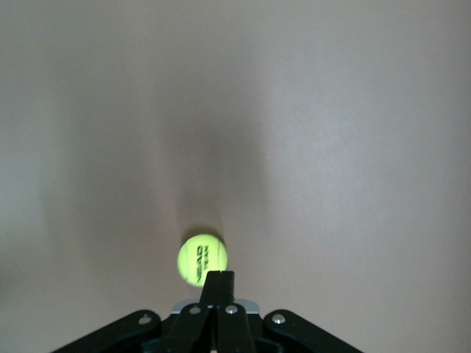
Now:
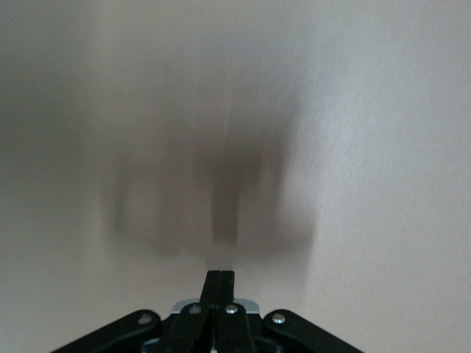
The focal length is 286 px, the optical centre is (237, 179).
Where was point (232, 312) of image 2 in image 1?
on the gripper
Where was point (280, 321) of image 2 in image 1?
on the gripper
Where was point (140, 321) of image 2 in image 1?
on the gripper
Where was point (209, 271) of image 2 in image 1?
on the gripper
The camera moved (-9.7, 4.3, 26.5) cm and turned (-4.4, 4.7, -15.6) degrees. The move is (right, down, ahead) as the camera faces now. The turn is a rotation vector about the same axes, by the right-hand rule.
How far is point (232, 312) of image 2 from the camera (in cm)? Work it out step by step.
In image 1: it moves with the camera, so can't triangulate
Depth by eye ≈ 11.4 cm
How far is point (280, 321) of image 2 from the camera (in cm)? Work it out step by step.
In image 1: it moves with the camera, so can't triangulate
Depth by eye ≈ 10.6 cm
